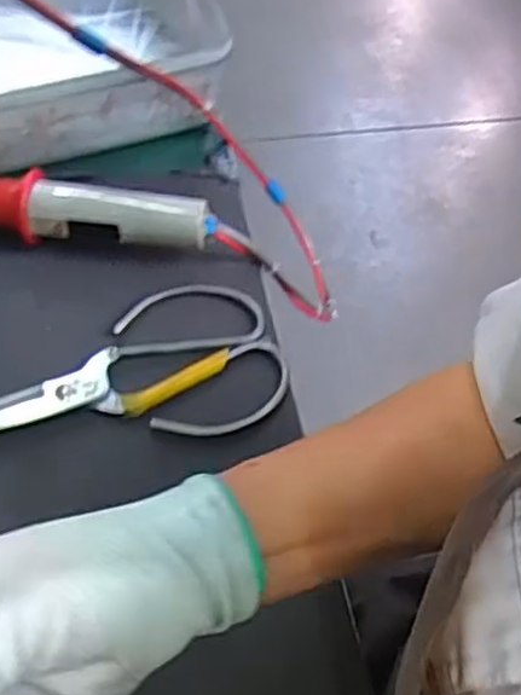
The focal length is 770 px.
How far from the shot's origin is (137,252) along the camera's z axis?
488mm

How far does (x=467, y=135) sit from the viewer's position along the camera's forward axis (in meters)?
1.64

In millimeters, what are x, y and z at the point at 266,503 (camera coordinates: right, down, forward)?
(3, 63, 305)

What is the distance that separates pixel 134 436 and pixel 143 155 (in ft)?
0.72

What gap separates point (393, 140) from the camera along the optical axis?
164.9cm

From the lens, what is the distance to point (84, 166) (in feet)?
1.71

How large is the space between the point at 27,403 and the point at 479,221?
4.212 ft

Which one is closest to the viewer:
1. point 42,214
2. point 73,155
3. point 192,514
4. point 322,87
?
point 192,514

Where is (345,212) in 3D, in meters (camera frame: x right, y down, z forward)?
(0.164, -0.259, 1.493)

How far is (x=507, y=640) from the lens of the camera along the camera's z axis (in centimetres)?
19.9

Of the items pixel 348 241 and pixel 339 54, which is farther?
pixel 339 54

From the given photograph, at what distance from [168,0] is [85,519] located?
460 millimetres

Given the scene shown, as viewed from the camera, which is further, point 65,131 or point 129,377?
point 65,131

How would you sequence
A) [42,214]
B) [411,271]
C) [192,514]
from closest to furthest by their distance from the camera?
[192,514], [42,214], [411,271]

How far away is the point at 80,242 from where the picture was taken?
480mm

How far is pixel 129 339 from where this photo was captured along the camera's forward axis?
1.484 feet

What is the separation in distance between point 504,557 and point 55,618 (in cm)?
14.2

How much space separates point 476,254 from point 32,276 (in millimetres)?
1200

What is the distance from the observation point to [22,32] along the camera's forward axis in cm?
56.3

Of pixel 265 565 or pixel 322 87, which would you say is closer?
pixel 265 565

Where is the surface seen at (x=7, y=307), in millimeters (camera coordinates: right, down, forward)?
(-151, -23, 469)

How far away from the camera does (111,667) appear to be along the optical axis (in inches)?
10.75

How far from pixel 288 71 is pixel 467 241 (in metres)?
0.51
